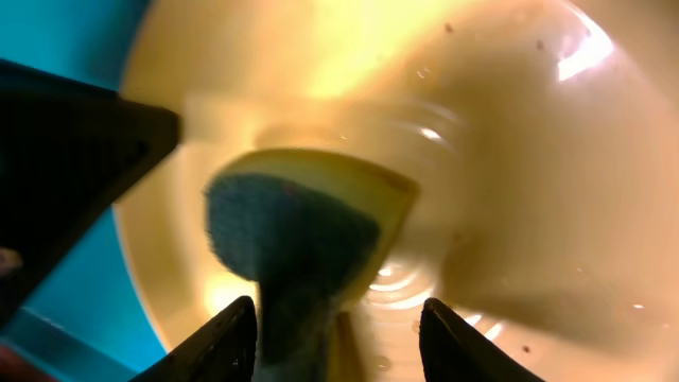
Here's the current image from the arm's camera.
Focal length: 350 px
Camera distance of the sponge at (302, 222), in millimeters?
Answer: Looks like 95 mm.
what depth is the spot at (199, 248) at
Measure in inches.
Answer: Somewhere near 5.6 in.
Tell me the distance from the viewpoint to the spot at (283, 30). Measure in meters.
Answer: Depth: 0.109 m.
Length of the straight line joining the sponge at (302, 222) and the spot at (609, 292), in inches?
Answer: 3.3 in
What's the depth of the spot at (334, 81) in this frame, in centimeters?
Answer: Depth: 10.7 cm.
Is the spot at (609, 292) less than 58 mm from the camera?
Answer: No.
